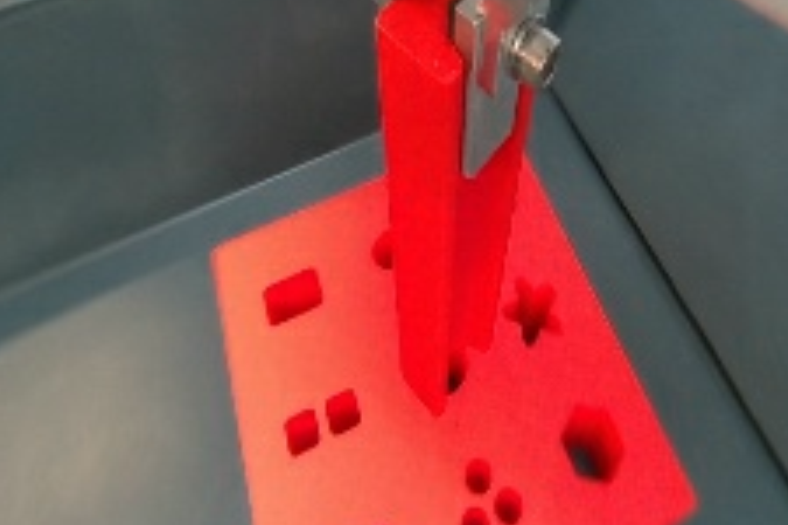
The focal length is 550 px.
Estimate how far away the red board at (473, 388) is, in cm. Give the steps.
Real span ≈ 22.6 cm
Endpoints: (250, 495), (607, 325)
Span in pixels = √((607 − 250)² + (495 − 325)²) = 395 px
Depth = focal length × real span ÷ span in pixels = 550 × 22.6 ÷ 395 = 31.5 cm
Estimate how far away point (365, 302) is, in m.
0.354
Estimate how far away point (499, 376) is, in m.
0.330
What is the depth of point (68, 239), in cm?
42.2
